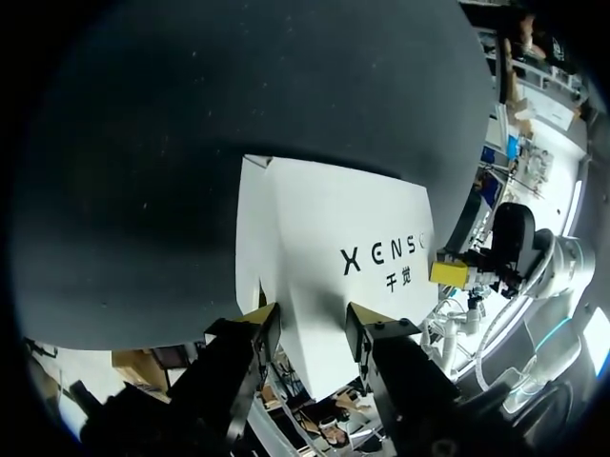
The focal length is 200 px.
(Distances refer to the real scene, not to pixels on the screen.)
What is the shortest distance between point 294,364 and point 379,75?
0.828ft

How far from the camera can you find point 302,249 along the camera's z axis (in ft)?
0.349

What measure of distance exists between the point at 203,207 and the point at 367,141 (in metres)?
0.157

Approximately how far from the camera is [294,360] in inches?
4.31

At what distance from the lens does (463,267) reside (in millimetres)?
159

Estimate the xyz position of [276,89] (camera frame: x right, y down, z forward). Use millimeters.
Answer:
(-25, -100, 110)

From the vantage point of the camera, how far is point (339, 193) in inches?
4.92

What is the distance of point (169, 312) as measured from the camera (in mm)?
144

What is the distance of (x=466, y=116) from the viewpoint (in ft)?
0.892

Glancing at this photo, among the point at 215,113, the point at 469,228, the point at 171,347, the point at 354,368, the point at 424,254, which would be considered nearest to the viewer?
the point at 215,113

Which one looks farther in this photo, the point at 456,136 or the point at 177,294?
the point at 456,136

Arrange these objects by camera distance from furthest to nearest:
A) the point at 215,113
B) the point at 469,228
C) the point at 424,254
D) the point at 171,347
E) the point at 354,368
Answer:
the point at 469,228 → the point at 171,347 → the point at 424,254 → the point at 354,368 → the point at 215,113

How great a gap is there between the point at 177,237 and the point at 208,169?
0.055 meters

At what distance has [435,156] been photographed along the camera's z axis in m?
0.263

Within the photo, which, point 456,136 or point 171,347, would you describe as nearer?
point 456,136

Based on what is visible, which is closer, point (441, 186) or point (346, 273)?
point (346, 273)

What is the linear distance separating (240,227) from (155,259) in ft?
0.247

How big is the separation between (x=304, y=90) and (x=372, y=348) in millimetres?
163

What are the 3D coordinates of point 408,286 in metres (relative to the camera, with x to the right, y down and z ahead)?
(0.089, 0.047, 0.170)

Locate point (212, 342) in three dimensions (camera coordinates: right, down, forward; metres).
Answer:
(-0.043, 0.045, 0.068)

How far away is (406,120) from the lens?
0.620 feet

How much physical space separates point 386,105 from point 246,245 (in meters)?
0.188

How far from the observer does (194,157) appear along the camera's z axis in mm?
105
